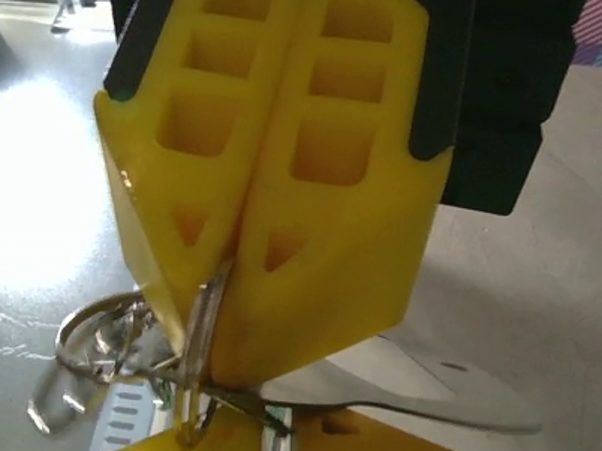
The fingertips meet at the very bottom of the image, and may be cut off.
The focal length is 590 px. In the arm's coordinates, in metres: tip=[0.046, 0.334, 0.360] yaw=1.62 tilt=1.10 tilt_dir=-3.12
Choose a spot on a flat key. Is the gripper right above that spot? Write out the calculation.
Flat key: at (274, 429)
Spot straight below the gripper: (279, 433)
Gap right in the image ≈ -0.002 m
Gap up in the image ≈ -0.002 m
Image right, in the arm's axes = (cos(yaw), sin(yaw)) = (cos(1.62), sin(1.62)) = (-0.049, 0.999)
Image up, in the arm's axes = (-sin(yaw), cos(yaw)) = (-0.999, -0.049)
Move = gap right × image right + gap up × image up = -0.002 × (-0.049, 0.999) + (-0.002) × (-0.999, -0.049) = (0.002, -0.002) m
New position = tip + move = (0.046, 0.334) + (0.002, -0.002) = (0.048, 0.332) m
Distance to move = √(0.002² + (-0.002)²) = 0.003 m
Lined up (within 0.02 m)? 0.003 < 0.02, so yes
